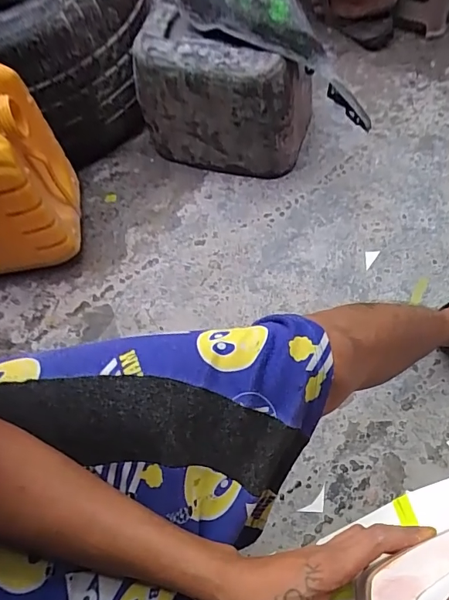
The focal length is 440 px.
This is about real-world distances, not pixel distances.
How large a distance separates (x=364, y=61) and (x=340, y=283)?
0.65 m

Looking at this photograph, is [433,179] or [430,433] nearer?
[430,433]

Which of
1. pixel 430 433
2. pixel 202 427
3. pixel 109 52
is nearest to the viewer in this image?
pixel 202 427

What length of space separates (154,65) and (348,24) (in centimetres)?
59.0

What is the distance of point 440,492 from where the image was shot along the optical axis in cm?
40.6

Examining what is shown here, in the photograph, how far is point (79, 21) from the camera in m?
1.01

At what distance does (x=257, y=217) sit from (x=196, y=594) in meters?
0.80

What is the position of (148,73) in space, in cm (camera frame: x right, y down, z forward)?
(-11.3, -36.8, 98.6)

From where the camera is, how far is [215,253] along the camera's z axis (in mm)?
962

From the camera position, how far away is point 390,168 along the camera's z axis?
3.350 feet

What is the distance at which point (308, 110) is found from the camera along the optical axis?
106.0 centimetres

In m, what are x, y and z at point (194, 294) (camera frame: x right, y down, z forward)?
(-0.047, 0.011, 0.919)

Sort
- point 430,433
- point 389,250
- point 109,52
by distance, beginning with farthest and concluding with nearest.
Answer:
point 109,52, point 389,250, point 430,433

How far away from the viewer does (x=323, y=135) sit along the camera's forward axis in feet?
3.59

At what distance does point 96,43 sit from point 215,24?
0.22 metres

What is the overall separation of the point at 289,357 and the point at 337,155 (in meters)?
0.81

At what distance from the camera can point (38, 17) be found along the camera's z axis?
1.00 metres

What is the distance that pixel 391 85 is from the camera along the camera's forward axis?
1175 mm

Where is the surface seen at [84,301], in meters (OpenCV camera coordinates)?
(-0.253, 0.031, 0.943)

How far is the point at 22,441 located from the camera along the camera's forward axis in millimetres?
353

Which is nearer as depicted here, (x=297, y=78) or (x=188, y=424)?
(x=188, y=424)

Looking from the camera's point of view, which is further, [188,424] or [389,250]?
[389,250]

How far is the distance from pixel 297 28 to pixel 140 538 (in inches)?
34.14
